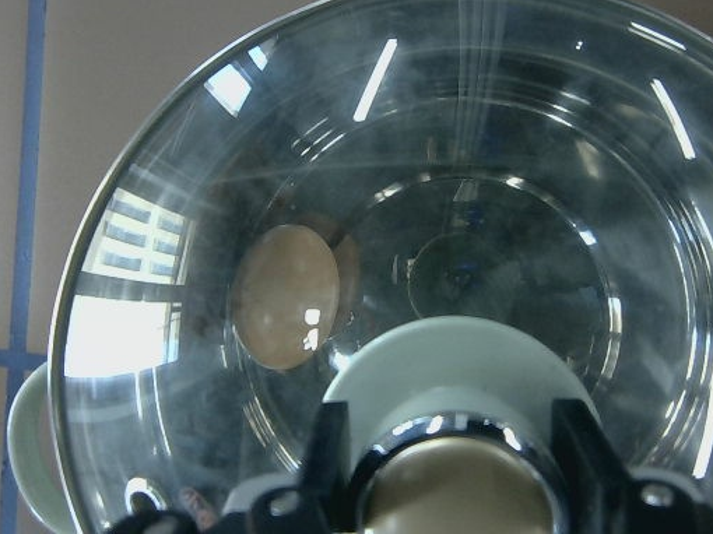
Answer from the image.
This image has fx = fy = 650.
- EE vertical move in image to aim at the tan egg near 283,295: up
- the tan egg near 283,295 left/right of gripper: left
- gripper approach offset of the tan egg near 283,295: 9.3 cm
